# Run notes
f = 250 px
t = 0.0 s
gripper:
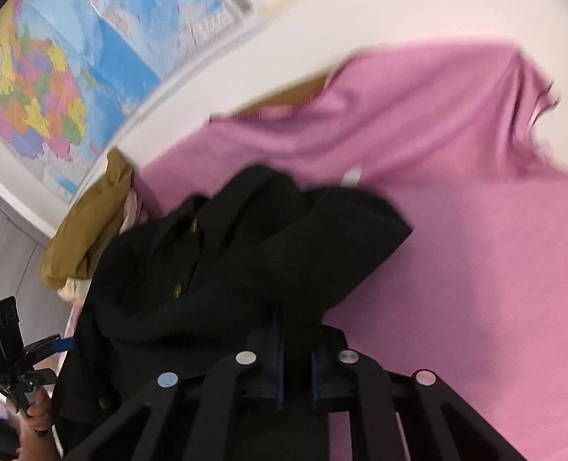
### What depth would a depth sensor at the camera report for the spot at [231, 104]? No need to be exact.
Looking through the camera, the spot at [231, 104] is about 25 centimeters away.

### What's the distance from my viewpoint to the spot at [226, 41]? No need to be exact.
Looking through the camera, the spot at [226, 41] is about 19 centimeters away.

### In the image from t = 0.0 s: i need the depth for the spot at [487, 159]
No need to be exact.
The camera sees the spot at [487, 159] at a depth of 14 centimeters.

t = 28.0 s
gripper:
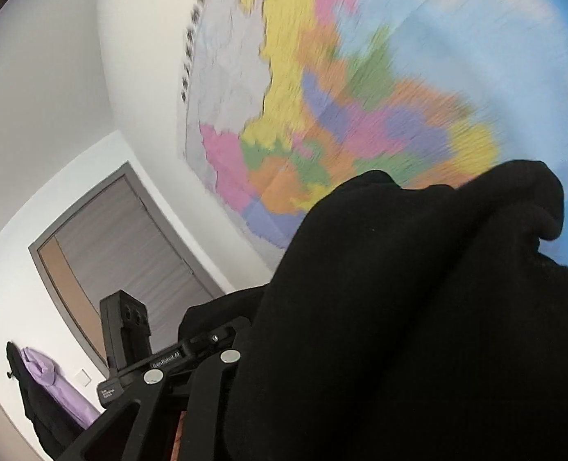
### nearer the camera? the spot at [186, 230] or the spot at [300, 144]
Comparing the spot at [186, 230] with the spot at [300, 144], the nearer to the camera is the spot at [300, 144].

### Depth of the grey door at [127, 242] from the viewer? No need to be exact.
The distance between the lens and the grey door at [127, 242] is 128 centimeters.

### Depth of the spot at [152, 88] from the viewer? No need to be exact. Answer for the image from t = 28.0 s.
The depth of the spot at [152, 88] is 64 centimeters.

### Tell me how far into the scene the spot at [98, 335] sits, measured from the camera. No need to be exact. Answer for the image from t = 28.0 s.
The camera sees the spot at [98, 335] at a depth of 108 centimeters.

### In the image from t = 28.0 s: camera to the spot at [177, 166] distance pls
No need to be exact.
By my estimate, the spot at [177, 166] is 86 centimeters from the camera.

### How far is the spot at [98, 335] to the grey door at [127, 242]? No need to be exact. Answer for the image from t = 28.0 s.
The 3D distance between the spot at [98, 335] and the grey door at [127, 242] comes to 59 centimeters.

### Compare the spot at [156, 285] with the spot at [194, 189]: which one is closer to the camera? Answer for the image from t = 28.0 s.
Weighing the spot at [156, 285] against the spot at [194, 189] for camera distance, the nearer is the spot at [194, 189].

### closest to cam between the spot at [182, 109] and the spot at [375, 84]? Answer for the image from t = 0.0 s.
Looking at the spot at [182, 109] and the spot at [375, 84], what sits nearer the lens is the spot at [375, 84].

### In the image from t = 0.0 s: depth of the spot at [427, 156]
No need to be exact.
Looking through the camera, the spot at [427, 156] is about 17 centimeters away.

